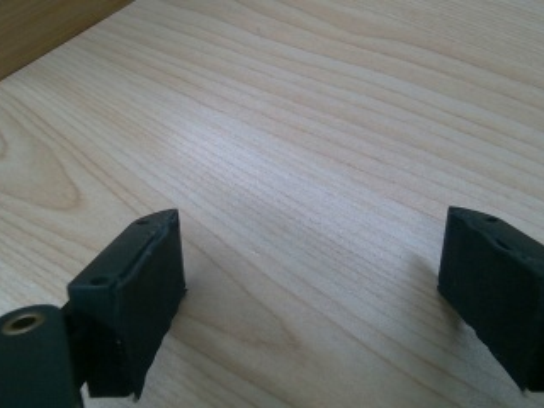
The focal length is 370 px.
Who is nearer to the camera, the box located at column 9, row 34 or point column 9, row 267? Answer in JSON.
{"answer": "point column 9, row 267"}

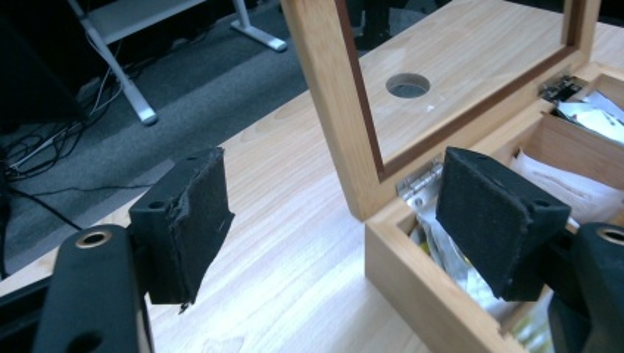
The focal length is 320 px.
Who is nearer to the camera, point column 520, row 281 or point column 437, row 128? Answer in JSON.
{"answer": "point column 520, row 281"}

